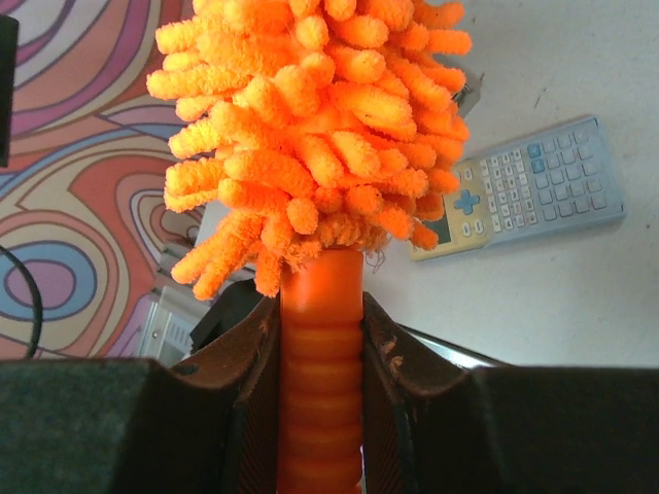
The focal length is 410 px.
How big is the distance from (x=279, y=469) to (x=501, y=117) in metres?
0.341

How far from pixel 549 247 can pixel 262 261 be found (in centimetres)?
28.0

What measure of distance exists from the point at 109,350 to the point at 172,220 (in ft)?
0.647

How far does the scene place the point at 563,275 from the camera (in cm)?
30.5

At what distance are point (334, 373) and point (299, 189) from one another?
0.048 m

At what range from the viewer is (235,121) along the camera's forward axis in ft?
0.295

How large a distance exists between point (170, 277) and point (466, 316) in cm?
40.8

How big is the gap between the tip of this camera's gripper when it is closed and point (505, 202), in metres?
0.229

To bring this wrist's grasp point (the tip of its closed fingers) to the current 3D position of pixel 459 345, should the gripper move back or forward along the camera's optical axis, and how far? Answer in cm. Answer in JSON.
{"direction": "forward", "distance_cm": 19.1}

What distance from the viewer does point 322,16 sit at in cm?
9.8

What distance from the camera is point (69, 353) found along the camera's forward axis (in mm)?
513

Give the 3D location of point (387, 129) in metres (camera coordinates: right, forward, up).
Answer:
(0.015, 0.102, 0.030)

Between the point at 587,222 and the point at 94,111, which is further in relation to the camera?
the point at 94,111

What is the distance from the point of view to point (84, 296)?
0.512m

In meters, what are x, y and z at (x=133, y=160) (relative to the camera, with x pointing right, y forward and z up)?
(-0.252, 0.525, 0.118)

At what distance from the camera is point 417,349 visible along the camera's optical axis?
0.298ft

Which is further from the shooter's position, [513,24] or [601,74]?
[513,24]

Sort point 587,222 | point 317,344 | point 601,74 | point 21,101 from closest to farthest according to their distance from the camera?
point 317,344, point 587,222, point 601,74, point 21,101

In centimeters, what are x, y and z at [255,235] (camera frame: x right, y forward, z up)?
(-1.8, 10.3, 0.4)

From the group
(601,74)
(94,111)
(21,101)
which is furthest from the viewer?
(94,111)

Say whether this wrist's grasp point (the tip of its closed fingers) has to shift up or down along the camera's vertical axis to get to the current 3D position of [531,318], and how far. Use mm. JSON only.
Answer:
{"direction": "down", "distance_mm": 34}

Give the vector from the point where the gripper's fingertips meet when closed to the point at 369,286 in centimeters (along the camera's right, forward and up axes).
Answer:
(4.1, 24.5, -1.7)

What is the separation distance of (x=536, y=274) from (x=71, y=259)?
50.5 cm

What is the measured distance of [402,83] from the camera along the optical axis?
102mm

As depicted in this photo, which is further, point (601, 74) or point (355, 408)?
point (601, 74)

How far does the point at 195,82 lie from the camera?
0.334 feet

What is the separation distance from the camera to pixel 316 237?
0.103 metres
